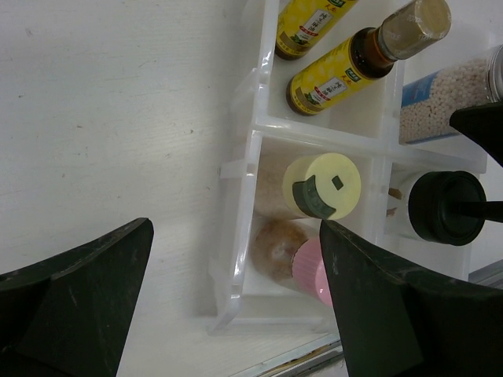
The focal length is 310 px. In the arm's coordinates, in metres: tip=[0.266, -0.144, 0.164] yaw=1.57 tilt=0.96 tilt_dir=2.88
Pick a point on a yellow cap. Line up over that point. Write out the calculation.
Yellow cap: pixel (322, 184)
Going straight down, the gripper lands at: (185, 212)
Gap right in the picture ≈ 0.074 m
Gap up in the picture ≈ 0.023 m
Picture right, in the arm's axes = (cos(yaw), sin(yaw)) = (cos(1.57), sin(1.57)) = (0.001, 1.000)
Picture up, in the arm's axes = (-sin(yaw), cos(yaw)) = (-1.000, 0.001)
Move = gap right · picture right + gap up · picture up = 0.074 · (0.001, 1.000) + 0.023 · (-1.000, 0.001) = (-0.023, 0.074) m
Goal = tip + move = (0.266, -0.144) + (-0.023, 0.074) = (0.243, -0.070) m
Length of the move = √((-0.023)² + 0.074²) = 0.077 m
Lined up already (within 0.02 m)? 0.077 ≥ 0.02, so no
